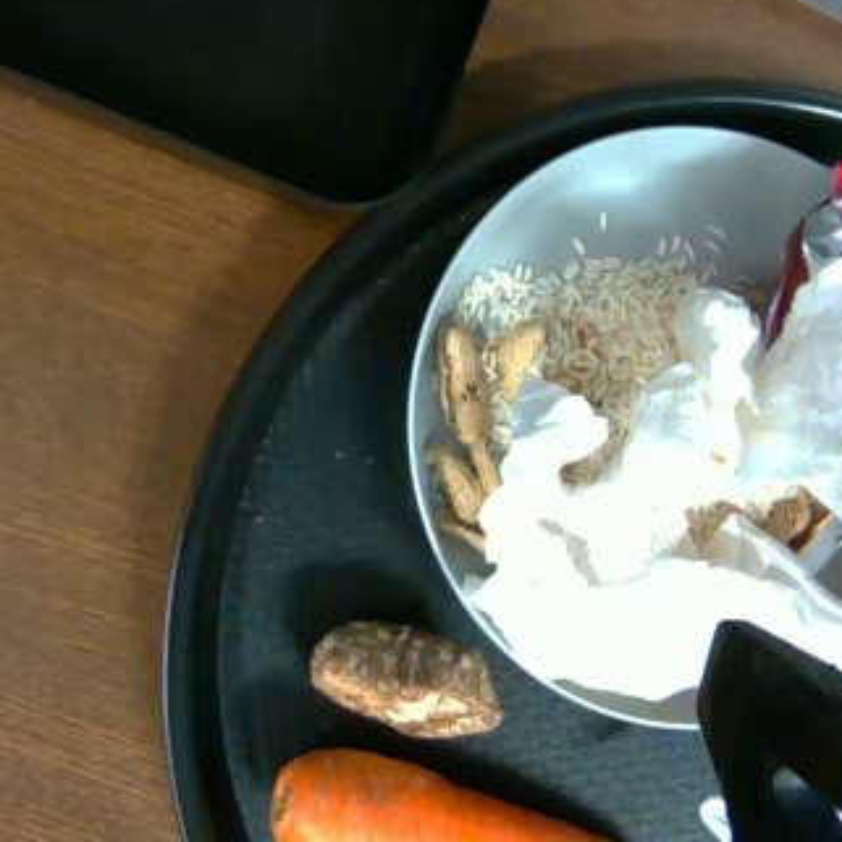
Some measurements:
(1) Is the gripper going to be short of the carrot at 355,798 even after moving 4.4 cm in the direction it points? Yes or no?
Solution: yes
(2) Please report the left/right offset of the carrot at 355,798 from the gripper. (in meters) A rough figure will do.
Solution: right 0.02 m
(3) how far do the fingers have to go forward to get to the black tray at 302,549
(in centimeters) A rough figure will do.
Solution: 14 cm
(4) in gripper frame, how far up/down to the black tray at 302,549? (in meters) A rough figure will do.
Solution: down 0.09 m
